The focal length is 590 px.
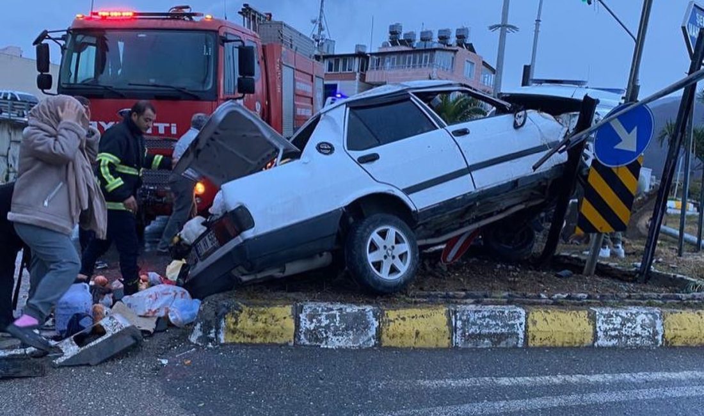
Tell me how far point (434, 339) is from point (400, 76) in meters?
43.1

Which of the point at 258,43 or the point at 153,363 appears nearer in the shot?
the point at 153,363

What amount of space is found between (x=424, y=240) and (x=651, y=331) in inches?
77.0

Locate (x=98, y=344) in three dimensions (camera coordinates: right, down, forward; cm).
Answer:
(-168, 90, 389)

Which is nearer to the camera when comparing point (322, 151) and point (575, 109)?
point (322, 151)

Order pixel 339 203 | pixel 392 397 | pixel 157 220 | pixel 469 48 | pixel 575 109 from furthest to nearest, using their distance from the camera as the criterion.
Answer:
pixel 469 48 → pixel 157 220 → pixel 575 109 → pixel 339 203 → pixel 392 397

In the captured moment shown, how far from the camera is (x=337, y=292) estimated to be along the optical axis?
4.99m

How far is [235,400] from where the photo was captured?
347cm

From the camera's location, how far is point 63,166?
154 inches

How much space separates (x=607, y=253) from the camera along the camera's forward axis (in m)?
7.34

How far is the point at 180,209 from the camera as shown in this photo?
683 cm

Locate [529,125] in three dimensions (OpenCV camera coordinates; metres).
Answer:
(1.68, -0.79, 5.57)

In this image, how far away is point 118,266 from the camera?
6.95m

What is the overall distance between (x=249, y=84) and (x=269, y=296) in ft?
11.8

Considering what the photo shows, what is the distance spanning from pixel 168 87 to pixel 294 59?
3307 mm

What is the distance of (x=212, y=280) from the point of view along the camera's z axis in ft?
15.5

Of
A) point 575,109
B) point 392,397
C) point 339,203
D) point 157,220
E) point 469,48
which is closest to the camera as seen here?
point 392,397

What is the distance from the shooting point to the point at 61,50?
7672mm

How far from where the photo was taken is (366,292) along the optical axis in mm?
4785

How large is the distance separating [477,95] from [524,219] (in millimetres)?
1444

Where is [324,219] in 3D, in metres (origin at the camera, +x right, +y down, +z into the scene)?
(-0.21, 0.09, 4.56)

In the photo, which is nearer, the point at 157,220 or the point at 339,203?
the point at 339,203

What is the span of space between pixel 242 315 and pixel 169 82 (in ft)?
13.2
